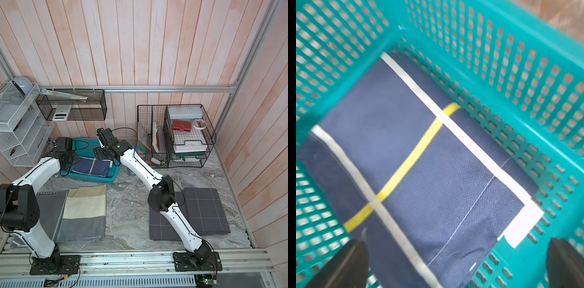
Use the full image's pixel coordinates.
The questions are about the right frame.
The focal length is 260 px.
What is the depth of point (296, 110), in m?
0.27
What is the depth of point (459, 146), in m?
0.26
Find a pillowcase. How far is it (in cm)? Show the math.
Location: (420, 165)
Opposite edges: (335, 105), (480, 263)
Apparent span = sqrt((480 - 335)^2 + (263 - 105)^2) = 214 px
Real span ≈ 21.5 cm
Depth = focal length * real span / apparent span = 260 * 21.5 / 214 = 26.1 cm
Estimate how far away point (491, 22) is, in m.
0.20
